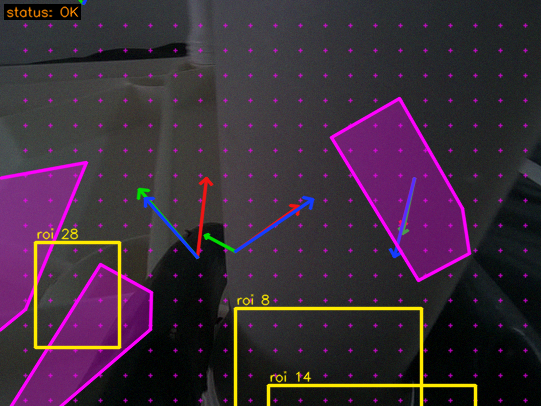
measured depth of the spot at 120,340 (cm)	5.7
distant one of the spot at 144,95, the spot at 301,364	spot at 144,95
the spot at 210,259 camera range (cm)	7.2
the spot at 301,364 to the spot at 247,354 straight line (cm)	1.1
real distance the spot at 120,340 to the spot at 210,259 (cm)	2.2
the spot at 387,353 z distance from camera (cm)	5.7
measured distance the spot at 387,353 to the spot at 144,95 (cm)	27.1
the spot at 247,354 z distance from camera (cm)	6.4
